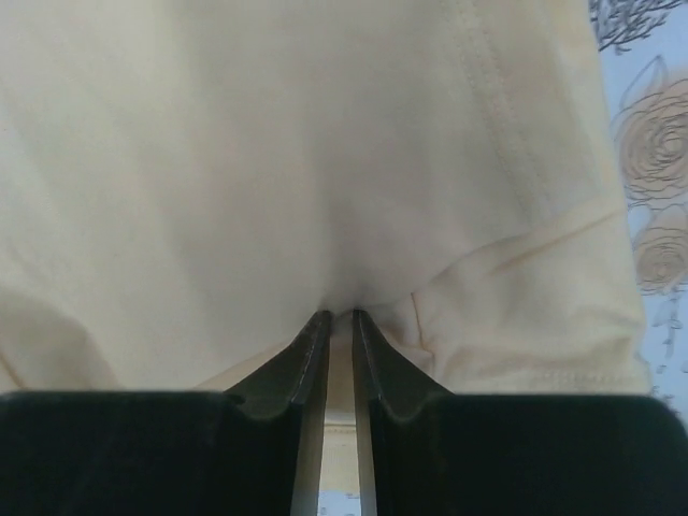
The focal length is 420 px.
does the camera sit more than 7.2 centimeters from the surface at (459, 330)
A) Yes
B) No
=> A
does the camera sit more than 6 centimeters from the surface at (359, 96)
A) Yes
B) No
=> A
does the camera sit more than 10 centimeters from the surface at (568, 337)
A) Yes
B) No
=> A
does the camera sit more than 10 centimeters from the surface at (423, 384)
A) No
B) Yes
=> A
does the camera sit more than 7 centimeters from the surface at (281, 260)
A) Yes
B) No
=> A
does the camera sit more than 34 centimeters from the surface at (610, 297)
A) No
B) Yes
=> A
